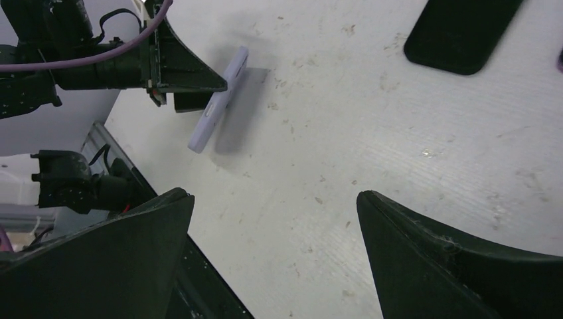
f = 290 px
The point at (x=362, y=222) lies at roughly 145 mm from the camera.
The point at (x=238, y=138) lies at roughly 417 mm from the camera.
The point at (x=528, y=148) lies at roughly 226 mm from the camera.
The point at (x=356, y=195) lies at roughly 297 mm from the camera.
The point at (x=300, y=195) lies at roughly 335 mm from the camera.
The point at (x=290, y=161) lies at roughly 354 mm from the camera.
